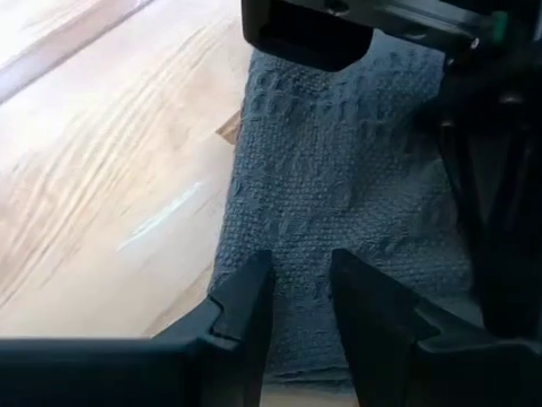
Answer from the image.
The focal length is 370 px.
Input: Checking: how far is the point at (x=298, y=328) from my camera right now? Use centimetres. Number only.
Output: 10.0
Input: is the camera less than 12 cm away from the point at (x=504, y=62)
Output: Yes.
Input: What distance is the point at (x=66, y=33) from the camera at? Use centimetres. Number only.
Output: 14.4
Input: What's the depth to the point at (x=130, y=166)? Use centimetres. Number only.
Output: 12.1
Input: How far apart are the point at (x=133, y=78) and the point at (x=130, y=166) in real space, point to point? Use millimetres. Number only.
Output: 37
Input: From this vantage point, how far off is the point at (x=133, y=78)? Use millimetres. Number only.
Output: 135
